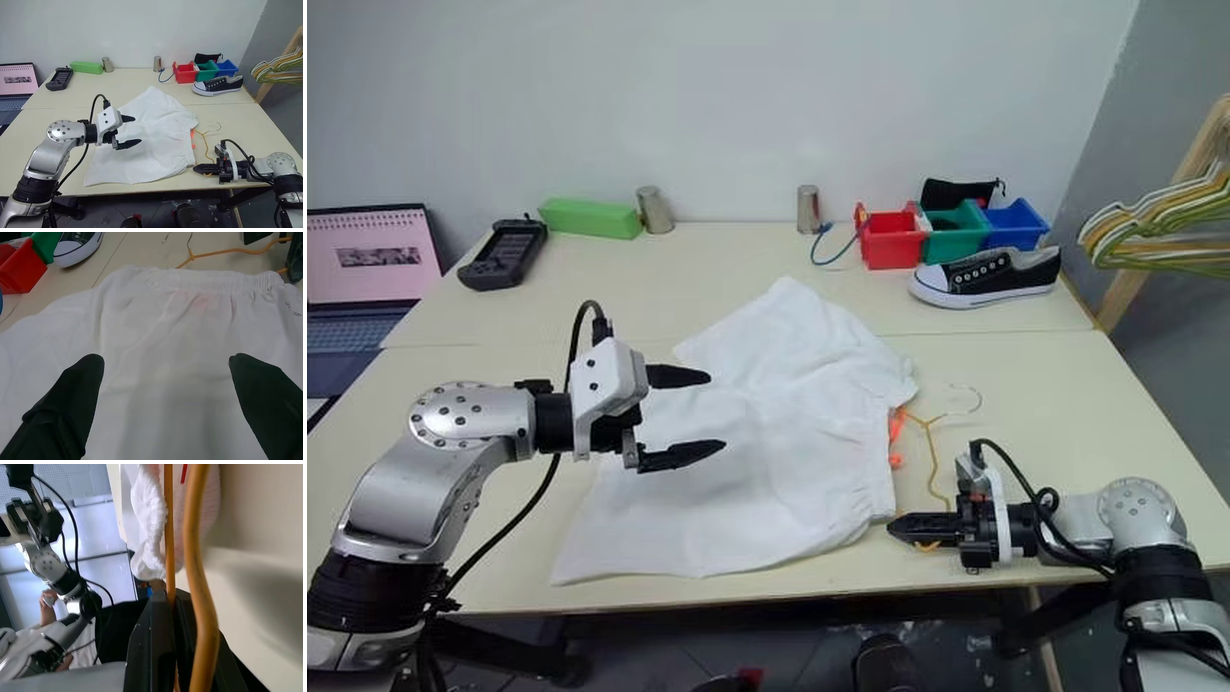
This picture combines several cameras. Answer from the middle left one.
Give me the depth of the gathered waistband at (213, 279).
About 28.1 cm.
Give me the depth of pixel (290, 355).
About 18.9 cm.
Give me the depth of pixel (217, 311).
About 24.1 cm.
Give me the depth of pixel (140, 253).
About 39.0 cm.
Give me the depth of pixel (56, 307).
About 32.7 cm.
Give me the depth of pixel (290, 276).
About 23.9 cm.
